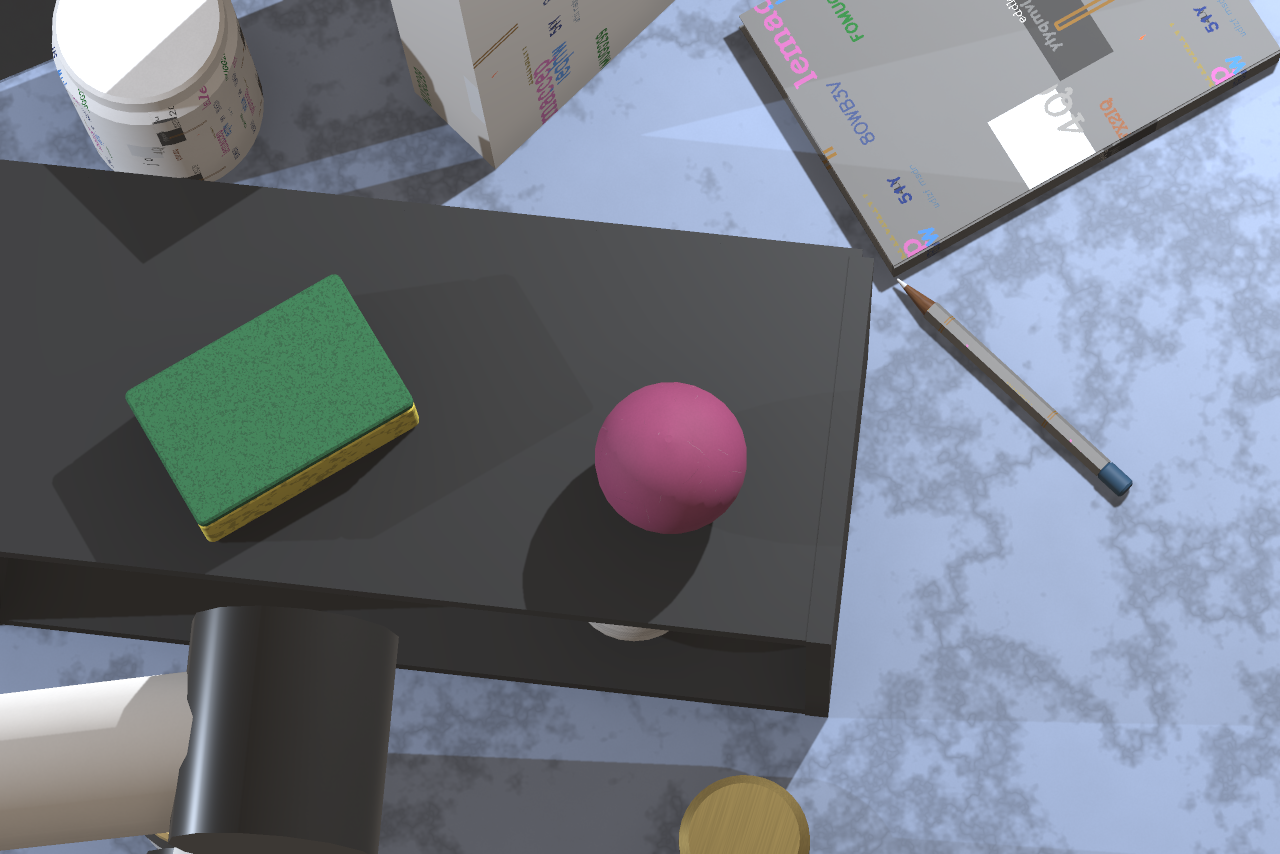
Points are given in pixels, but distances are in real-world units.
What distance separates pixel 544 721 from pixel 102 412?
9.97 inches

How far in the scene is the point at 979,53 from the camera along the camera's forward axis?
188.1 cm

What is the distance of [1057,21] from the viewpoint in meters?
1.884

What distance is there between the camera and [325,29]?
1912mm

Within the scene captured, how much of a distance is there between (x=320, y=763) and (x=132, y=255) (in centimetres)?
61.3

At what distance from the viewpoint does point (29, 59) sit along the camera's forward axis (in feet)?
9.194

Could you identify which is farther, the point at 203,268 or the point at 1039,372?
the point at 1039,372

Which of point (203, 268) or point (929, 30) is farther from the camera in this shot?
point (929, 30)

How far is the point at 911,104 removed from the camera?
1876 mm

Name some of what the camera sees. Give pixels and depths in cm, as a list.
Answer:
- pencil (1020, 392): 184.6 cm
- book (988, 96): 187.6 cm

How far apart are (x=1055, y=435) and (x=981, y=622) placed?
0.090m

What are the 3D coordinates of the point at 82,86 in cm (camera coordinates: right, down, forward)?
(-24.0, -14.6, 178.5)

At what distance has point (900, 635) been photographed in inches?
71.98

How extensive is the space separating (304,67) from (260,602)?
0.254 metres

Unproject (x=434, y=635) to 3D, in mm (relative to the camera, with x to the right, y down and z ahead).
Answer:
(-90, 92, 1825)

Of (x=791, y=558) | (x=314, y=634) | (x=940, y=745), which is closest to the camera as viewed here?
(x=314, y=634)

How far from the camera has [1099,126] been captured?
6.135ft

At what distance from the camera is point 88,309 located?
5.640 ft
